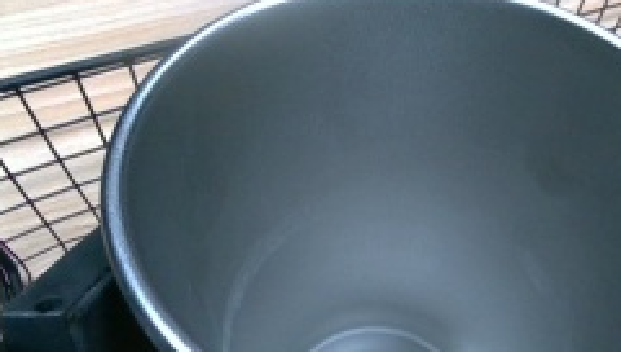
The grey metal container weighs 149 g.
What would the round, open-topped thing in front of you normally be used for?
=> Holding food or drink
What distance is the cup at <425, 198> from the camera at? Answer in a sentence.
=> The camera depth at the cup at <425, 198> is 4.8 in.
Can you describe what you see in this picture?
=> A round grey metal container with a shiny rim is seen from above, with black wire mesh around it and a light wood-grain surface behind.
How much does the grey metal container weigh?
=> The grey metal container weighs 149 g.
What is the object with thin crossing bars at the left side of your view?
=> It is part of a black wire mesh basket or rack.
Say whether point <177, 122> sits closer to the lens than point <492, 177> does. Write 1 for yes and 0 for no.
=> 1
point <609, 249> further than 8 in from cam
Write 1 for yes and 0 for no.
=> 0
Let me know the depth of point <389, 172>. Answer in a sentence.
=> In camera coordinates, point <389, 172> has a depth of 4.7 in.
